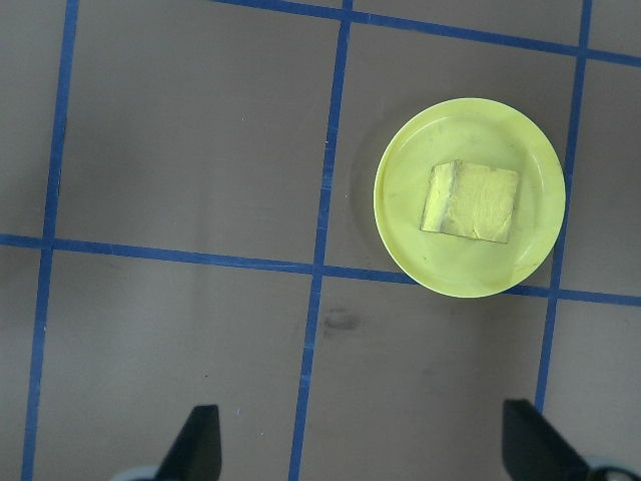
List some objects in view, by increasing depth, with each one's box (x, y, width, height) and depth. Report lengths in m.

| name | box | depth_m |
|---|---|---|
| yellow block | [420, 160, 99, 84] | 0.384 |
| yellow plate | [374, 98, 191, 200] | 0.443 |

